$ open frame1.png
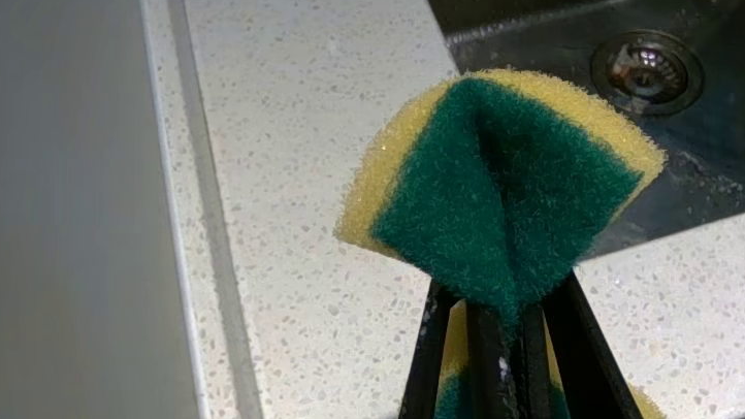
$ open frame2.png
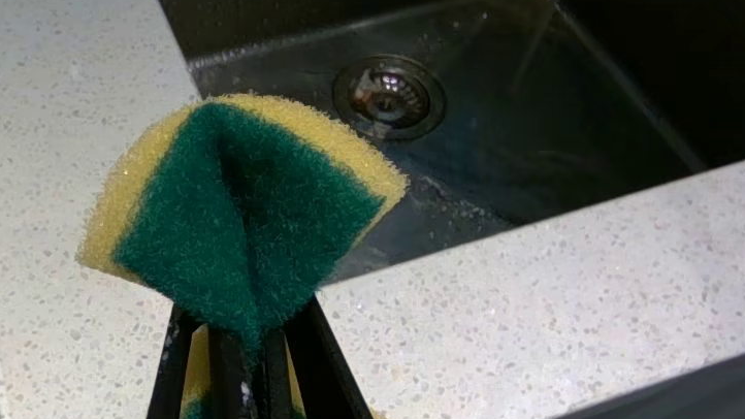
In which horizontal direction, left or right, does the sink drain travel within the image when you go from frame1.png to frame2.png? Left
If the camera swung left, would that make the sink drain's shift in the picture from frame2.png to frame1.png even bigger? Yes
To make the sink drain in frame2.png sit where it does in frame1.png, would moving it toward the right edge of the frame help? Yes
